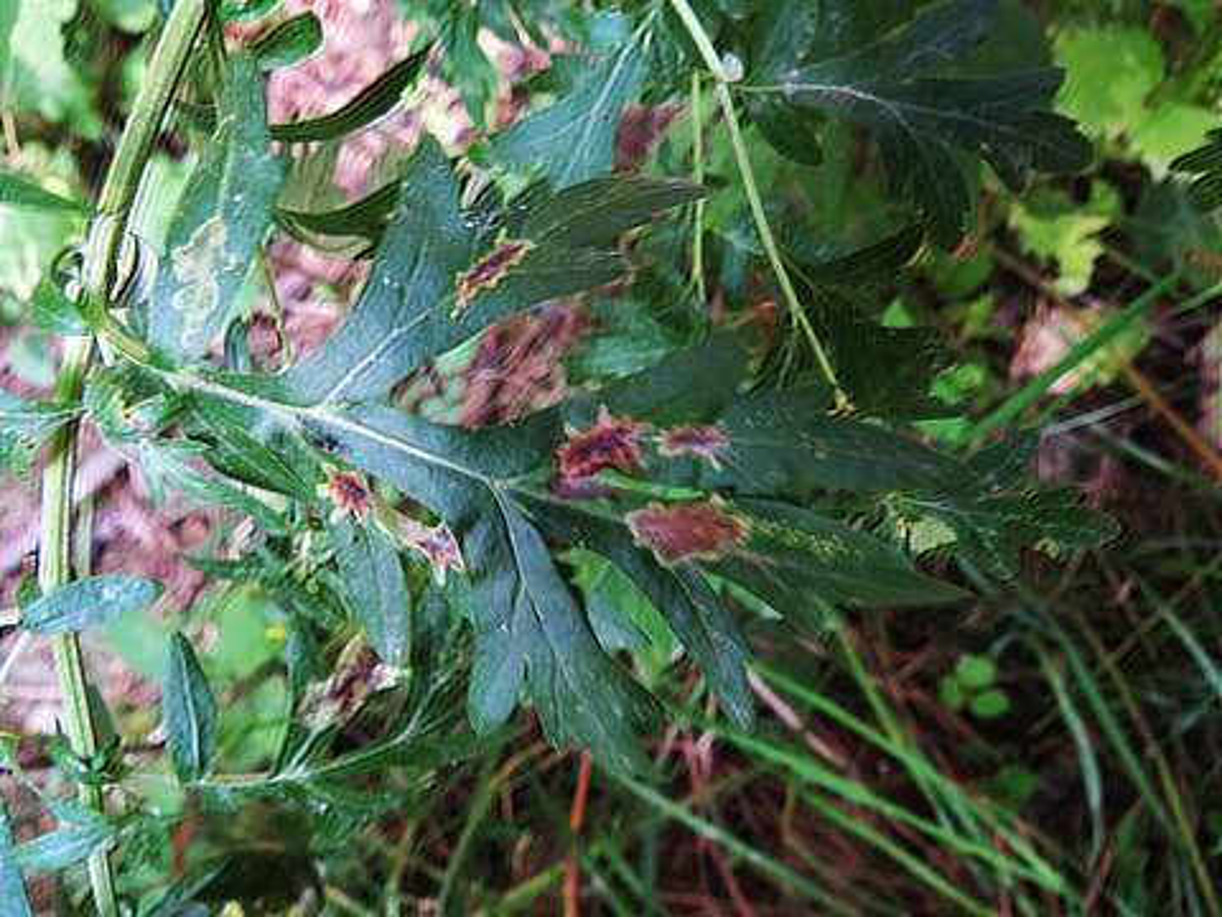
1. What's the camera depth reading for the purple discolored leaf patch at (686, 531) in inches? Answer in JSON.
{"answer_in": 10}
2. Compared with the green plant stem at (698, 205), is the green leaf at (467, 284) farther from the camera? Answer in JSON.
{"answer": false}
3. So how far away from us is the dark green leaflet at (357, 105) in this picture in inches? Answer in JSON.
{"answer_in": 12}
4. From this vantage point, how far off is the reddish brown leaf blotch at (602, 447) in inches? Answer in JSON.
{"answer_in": 10}
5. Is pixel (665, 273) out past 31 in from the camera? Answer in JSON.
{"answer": false}
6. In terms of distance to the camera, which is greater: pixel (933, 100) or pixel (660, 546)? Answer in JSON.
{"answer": "pixel (933, 100)"}
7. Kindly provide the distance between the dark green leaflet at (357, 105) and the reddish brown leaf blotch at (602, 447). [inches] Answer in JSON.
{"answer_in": 3}
